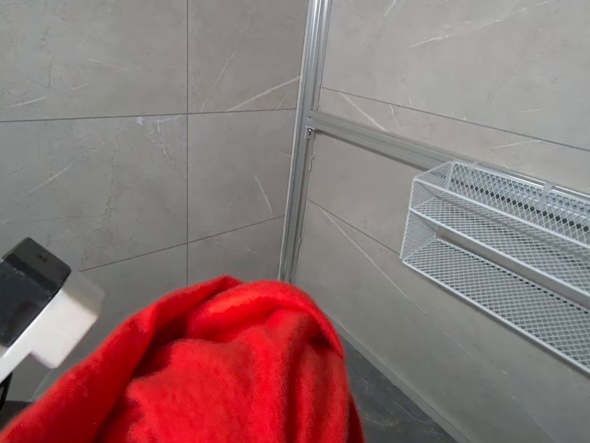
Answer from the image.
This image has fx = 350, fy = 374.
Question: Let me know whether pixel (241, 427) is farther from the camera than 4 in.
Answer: no

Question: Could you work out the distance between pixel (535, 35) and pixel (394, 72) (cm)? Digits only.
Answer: 21.1

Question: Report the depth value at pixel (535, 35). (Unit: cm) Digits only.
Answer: 45.6

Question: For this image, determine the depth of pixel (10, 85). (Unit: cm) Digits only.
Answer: 43.9

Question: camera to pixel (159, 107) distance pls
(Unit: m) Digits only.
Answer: 0.579

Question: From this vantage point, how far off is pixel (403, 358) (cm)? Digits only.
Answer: 73.5

